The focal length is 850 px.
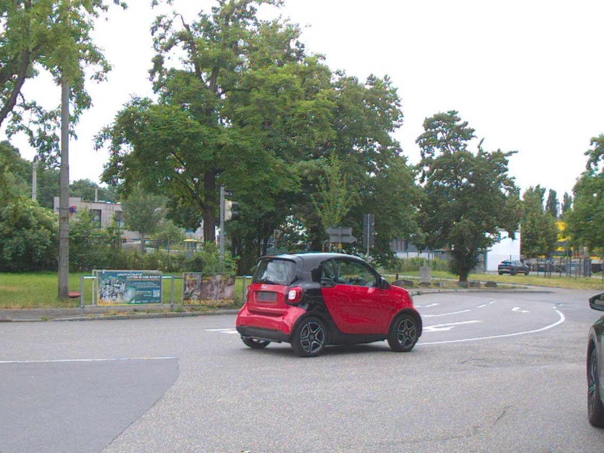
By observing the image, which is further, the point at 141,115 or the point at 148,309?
the point at 141,115

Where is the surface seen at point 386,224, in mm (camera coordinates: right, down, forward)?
(4895, -125, 49829)

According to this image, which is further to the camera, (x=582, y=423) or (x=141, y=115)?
(x=141, y=115)

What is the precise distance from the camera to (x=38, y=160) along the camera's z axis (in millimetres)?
28486

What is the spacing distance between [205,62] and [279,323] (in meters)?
19.8

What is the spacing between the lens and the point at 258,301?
1268cm

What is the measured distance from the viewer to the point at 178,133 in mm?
28199

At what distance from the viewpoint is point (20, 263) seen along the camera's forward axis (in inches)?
1667

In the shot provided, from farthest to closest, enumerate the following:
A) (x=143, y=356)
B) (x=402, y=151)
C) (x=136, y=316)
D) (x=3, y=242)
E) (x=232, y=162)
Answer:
(x=402, y=151), (x=3, y=242), (x=232, y=162), (x=136, y=316), (x=143, y=356)

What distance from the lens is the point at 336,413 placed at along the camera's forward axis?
806 centimetres

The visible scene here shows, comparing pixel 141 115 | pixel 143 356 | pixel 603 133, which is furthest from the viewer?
pixel 603 133

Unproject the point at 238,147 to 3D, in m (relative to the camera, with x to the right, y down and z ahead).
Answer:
(-2.20, -2.62, 29.31)

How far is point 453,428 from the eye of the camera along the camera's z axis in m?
7.53

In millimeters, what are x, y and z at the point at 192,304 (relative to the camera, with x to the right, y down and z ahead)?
(-3117, 2117, 23977)

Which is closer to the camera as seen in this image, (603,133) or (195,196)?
(195,196)

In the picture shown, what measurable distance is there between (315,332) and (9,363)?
4371 mm

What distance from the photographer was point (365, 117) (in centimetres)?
4710

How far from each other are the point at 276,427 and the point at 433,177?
5689 cm

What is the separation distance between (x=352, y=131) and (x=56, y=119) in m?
22.1

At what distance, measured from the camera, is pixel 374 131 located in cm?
4924

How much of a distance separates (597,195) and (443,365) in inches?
2556

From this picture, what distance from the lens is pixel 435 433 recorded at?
7284 millimetres

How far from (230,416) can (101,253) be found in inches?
1615
